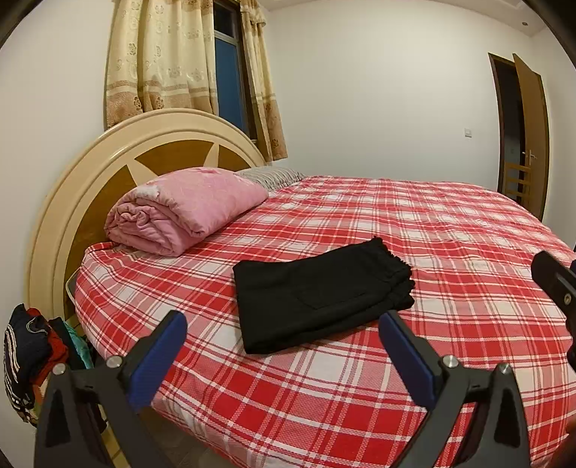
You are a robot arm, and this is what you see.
Is point column 252, row 306 farther from the camera than point column 409, row 70, or is it the other way around?
point column 409, row 70

Who's farther from the camera here, point column 180, row 249 or point column 300, row 202?
point column 300, row 202

How far is point column 162, row 146 from me, looking through this camera? Give it in inches. Number only.
37.0

Can you tell me which is farther away, point column 328, row 212 or point column 452, row 95?
point column 452, row 95

How far is point column 328, row 212 located from point column 180, row 249? Give it in inches. Number only.
20.3

